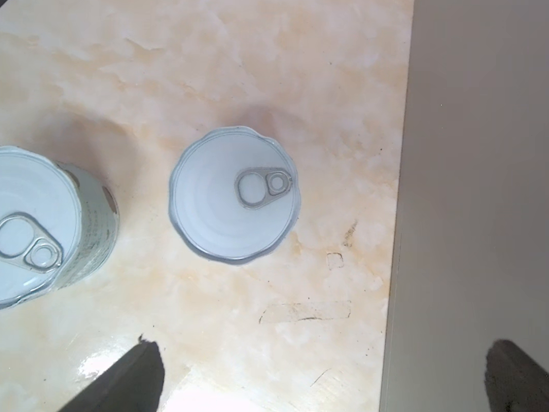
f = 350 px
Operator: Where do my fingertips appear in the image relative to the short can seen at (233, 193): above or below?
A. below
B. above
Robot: A. below
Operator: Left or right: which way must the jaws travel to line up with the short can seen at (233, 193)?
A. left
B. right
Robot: A. left
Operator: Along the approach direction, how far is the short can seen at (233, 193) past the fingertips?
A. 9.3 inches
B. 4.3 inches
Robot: B. 4.3 inches
